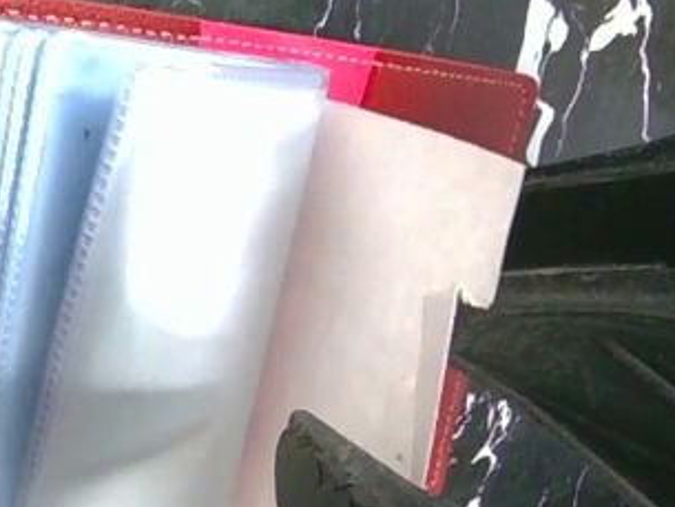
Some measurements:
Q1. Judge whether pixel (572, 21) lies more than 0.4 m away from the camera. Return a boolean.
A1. false

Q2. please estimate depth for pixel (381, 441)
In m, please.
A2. about 0.160 m

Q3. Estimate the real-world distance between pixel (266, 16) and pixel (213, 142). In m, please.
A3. about 0.035 m

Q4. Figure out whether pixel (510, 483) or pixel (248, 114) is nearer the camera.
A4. pixel (248, 114)

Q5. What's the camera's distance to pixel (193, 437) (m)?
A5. about 0.163 m

